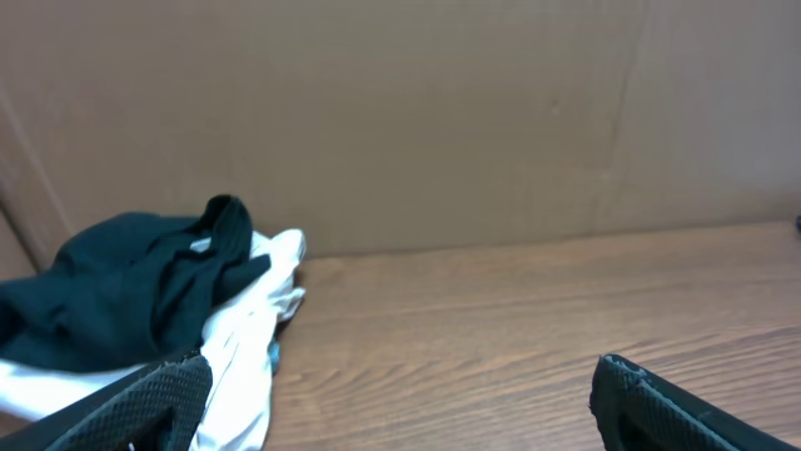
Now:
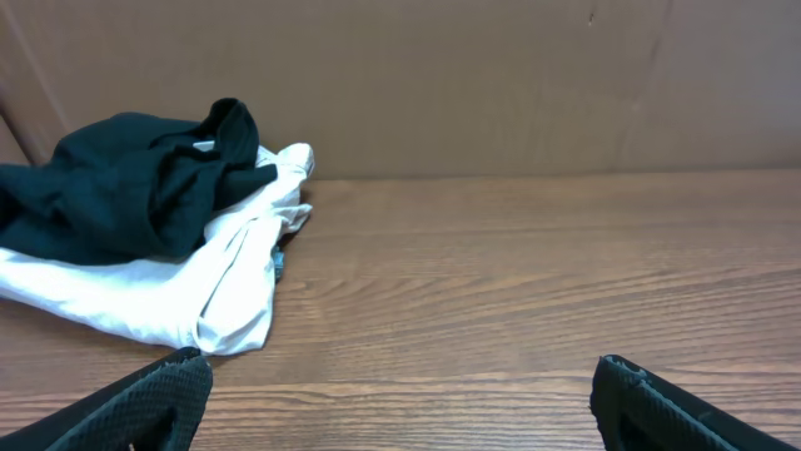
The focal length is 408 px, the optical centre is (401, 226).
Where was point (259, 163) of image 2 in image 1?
[253, 252]
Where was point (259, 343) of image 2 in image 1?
[258, 446]
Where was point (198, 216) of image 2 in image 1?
[197, 318]
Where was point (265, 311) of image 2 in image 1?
[263, 412]
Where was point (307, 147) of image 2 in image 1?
[299, 233]
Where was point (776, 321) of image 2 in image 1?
[753, 391]
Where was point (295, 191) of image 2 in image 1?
[289, 278]
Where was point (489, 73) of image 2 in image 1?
[467, 155]
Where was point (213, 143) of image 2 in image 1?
[209, 241]
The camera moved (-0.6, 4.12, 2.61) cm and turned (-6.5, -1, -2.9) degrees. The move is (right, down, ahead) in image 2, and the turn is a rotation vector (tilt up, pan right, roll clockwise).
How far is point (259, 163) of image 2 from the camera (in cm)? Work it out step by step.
In image 1: (253, 252)
Lens distortion: small
Corrected for the turn = (253, 252) rotated by (6.5, 1, 2.9) degrees = (261, 198)
Parallax in y = 198 - 163 = 35 px
Pixels from centre = 198 - 226 = -28 px
Depth = (focal length * move down - pixels from centre * move ahead) / parallax = (408 * 4.12 - (-28) * 2.61) / 35 = (1680.96 - (-73.08)) / 35 = 1754.04 / 35 = 50.1 cm
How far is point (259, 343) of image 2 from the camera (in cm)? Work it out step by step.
In image 1: (258, 446)
Lens distortion: small
Corrected for the turn = (258, 446) rotated by (6.5, 1, 2.9) degrees = (264, 382)
Parallax in y = 382 - 343 = 39 px
Pixels from centre = 382 - 226 = 156 px
Depth = (focal length * move down - pixels from centre * move ahead) / parallax = (408 * 4.12 - 156 * 2.61) / 39 = (1680.96 - 407.16) / 39 = 1273.8 / 39 = 32.7 cm
